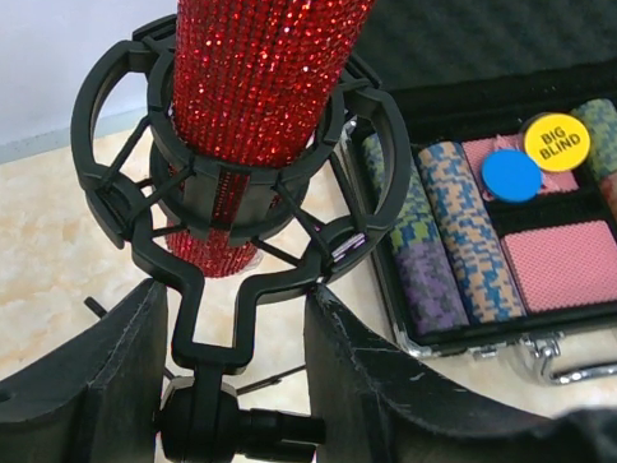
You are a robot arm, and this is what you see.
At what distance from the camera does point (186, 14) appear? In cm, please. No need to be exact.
10 cm
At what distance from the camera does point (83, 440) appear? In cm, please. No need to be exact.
6 cm
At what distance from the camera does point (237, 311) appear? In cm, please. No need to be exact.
13 cm
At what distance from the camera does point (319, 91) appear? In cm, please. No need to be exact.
12 cm
